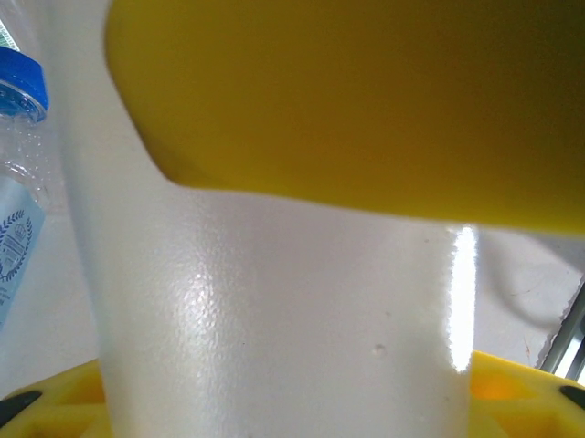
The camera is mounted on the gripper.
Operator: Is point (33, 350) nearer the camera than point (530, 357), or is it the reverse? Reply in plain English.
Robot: It's point (33, 350).
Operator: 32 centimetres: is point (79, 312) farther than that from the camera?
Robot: no
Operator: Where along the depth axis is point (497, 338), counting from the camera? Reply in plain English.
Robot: I'd estimate 25.1 centimetres.
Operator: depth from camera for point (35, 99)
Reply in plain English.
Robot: Around 16.4 centimetres.
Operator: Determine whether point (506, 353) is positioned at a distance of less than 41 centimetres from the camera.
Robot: yes
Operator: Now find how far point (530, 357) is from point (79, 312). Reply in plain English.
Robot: Around 29.2 centimetres, point to point.
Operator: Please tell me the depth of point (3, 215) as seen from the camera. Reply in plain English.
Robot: The camera is 12.9 centimetres from point (3, 215).
